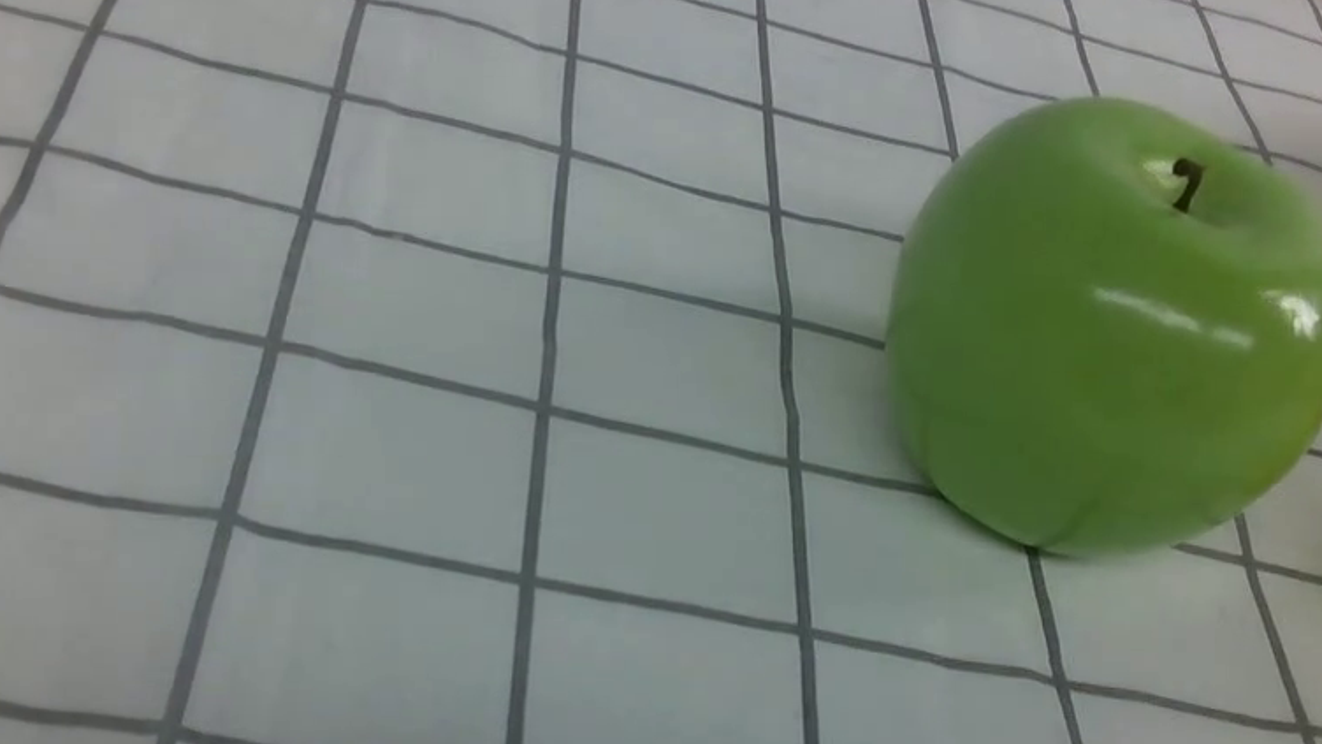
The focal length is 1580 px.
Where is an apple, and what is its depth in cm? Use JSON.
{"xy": [1124, 298], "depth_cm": 25.2}
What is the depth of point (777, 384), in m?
0.31
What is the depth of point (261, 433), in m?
0.26
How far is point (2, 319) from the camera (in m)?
0.26
